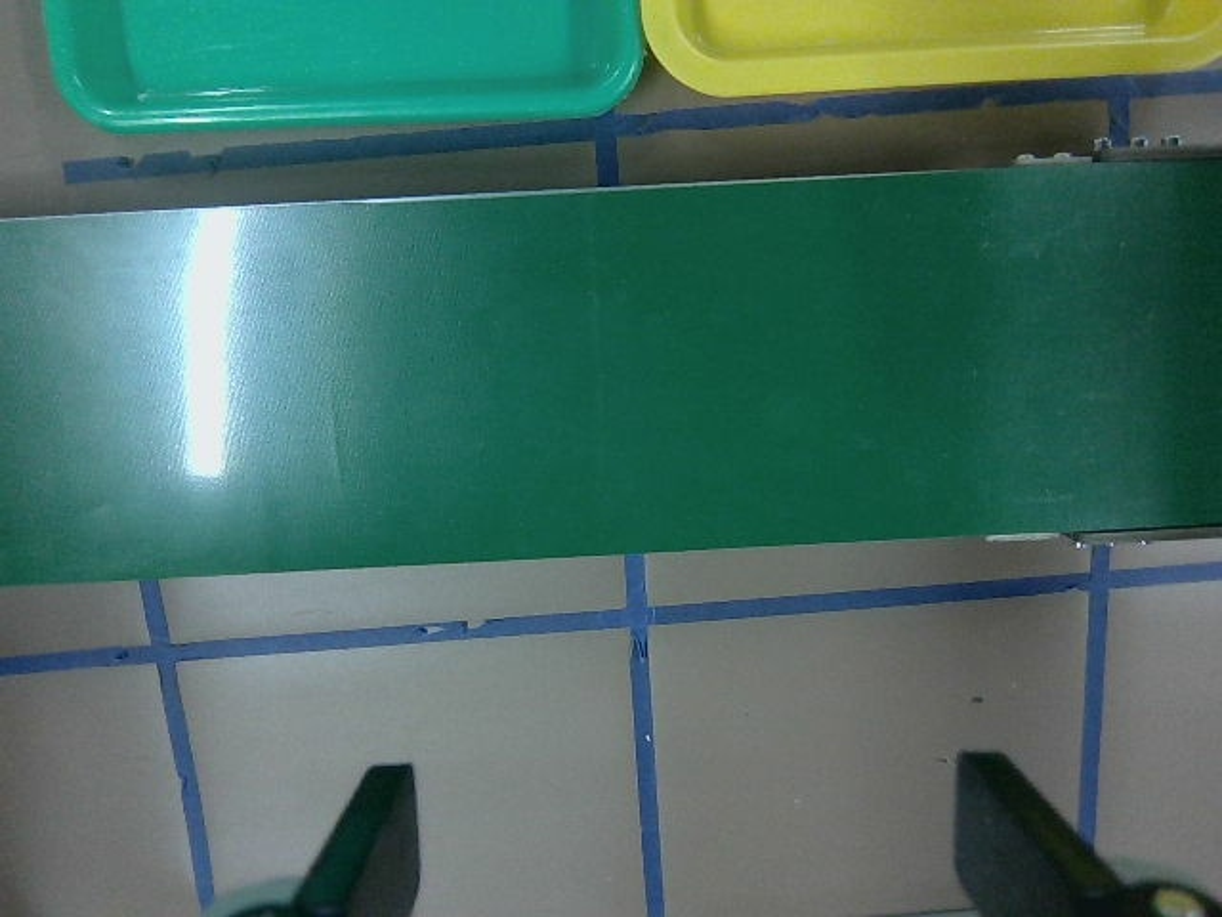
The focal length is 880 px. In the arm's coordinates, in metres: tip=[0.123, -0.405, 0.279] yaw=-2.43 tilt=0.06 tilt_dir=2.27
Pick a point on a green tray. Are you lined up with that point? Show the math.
Green tray: at (142, 65)
Going straight down, the gripper lands at: (645, 522)
Gap right in the picture ≈ -0.220 m
Gap up in the picture ≈ 0.201 m
Picture right, in the arm's axes = (cos(yaw), sin(yaw)) = (cos(-2.43), sin(-2.43)) = (-0.757, -0.653)
Picture up, in the arm's axes = (-sin(yaw), cos(yaw)) = (0.653, -0.757)
Move = gap right × picture right + gap up × picture up = -0.220 × (-0.757, -0.653) + 0.201 × (0.653, -0.757) = (0.298, -0.008) m
Goal = tip + move = (0.123, -0.405) + (0.298, -0.008) = (0.421, -0.413) m
Distance to move = √(0.298² + (-0.008)²) = 0.298 m
Lined up (within 0.02 m)? 0.298 ≥ 0.02, so no
